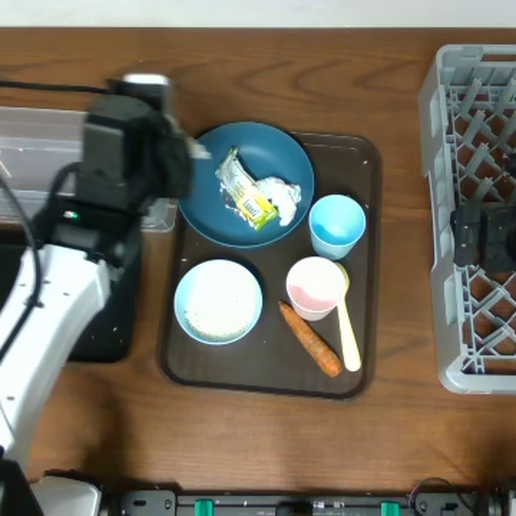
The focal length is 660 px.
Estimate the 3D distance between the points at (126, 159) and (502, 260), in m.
0.394
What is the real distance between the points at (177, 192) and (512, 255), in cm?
35.7
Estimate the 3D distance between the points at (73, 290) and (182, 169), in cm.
23.5
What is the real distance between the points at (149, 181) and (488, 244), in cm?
35.0
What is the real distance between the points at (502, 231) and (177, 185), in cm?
34.4
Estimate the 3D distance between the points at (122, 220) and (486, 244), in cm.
37.0
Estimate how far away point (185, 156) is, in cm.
69.0
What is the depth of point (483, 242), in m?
0.674
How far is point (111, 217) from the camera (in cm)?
55.7
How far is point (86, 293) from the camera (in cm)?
51.9
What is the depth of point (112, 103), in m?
0.588
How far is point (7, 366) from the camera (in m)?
0.455
